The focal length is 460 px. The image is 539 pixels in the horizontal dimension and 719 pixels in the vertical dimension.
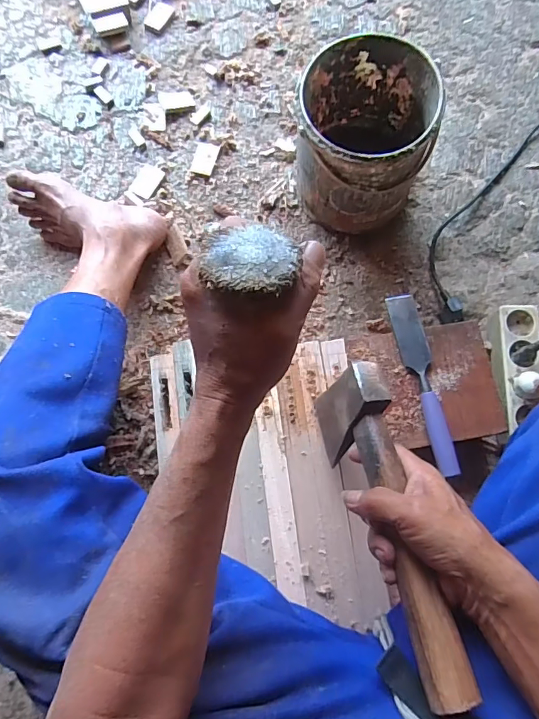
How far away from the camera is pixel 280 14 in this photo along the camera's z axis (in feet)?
2.675

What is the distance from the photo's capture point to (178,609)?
0.923 feet

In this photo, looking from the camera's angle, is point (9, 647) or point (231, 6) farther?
point (231, 6)

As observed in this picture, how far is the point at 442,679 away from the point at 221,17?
99.1 centimetres

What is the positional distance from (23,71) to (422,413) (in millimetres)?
864

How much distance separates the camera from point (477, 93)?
0.764 meters

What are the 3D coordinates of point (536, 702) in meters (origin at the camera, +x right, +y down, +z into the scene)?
(0.180, 0.230, 0.308)

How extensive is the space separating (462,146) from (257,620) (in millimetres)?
743

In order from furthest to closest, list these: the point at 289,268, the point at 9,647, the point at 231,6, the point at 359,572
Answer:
the point at 231,6
the point at 359,572
the point at 9,647
the point at 289,268

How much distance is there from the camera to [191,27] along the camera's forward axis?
31.98 inches

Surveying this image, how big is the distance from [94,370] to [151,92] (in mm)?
542

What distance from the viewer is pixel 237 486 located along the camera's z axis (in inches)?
19.81

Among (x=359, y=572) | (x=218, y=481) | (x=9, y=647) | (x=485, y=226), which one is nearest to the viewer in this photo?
(x=218, y=481)

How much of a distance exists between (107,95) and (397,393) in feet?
2.251

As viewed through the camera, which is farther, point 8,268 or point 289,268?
point 8,268

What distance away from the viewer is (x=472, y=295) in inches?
27.22

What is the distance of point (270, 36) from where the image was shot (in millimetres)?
808

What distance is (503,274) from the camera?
0.699m

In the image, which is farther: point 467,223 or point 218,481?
point 467,223

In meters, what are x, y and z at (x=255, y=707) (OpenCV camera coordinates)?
(-0.010, 0.252, 0.331)

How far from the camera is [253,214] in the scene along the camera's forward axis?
0.733m

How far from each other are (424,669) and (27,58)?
1.026 meters

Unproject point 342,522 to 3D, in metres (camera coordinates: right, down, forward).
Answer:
(0.079, 0.176, 0.495)
